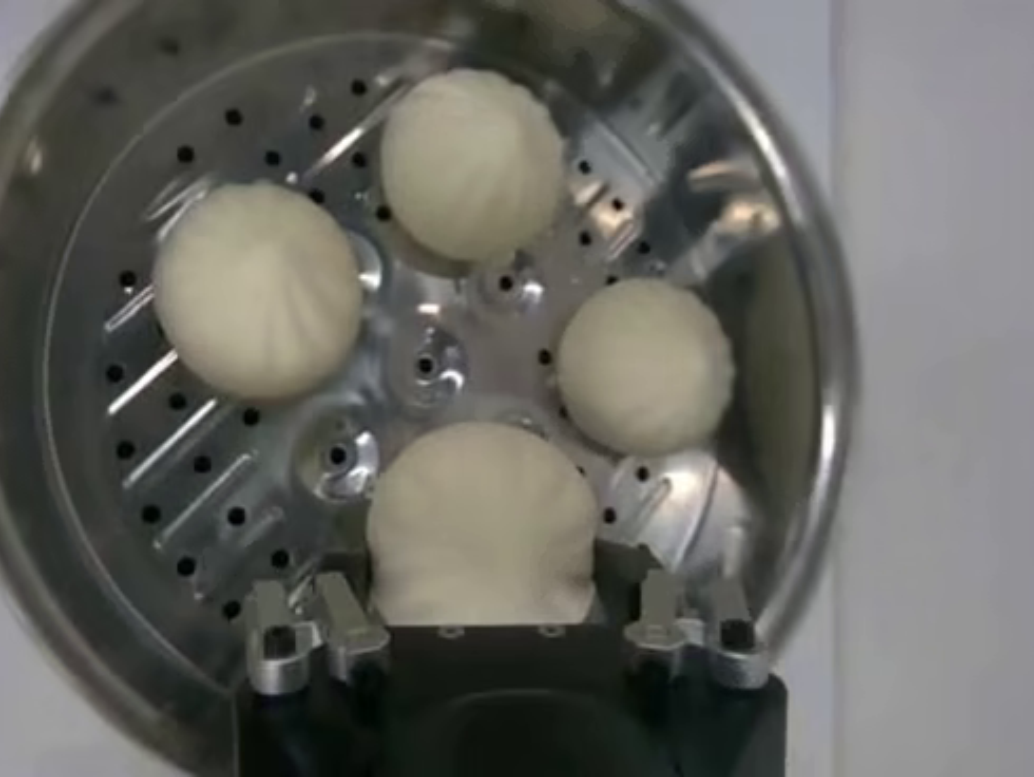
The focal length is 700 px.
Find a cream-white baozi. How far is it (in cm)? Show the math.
Position in the image: (258, 269)
Edge pixels: (258, 184), (258, 398)
Span in the image = 398 − 184 = 214 px
True span ≈ 7.3 cm
Distance = focal length × true span ÷ span in the image = 700 × 7.3 ÷ 214 = 23.9 cm
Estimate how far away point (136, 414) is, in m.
0.255
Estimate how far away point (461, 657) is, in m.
0.155
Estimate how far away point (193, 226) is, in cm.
23.0
